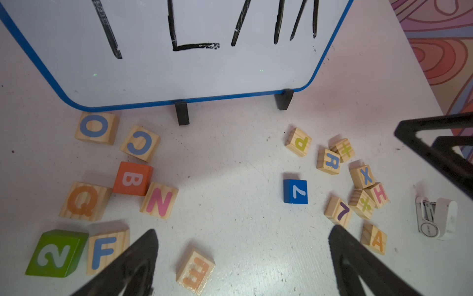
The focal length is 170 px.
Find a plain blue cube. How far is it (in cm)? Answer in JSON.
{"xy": [294, 186], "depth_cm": 22.6}
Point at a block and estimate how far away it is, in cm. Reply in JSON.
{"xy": [59, 247], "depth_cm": 14.4}
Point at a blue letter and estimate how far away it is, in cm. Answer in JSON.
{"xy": [99, 252], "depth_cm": 15.2}
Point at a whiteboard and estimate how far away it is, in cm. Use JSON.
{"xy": [117, 53], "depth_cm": 14.5}
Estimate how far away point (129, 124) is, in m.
0.20
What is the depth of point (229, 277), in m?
0.19
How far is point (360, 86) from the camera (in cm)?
33.6
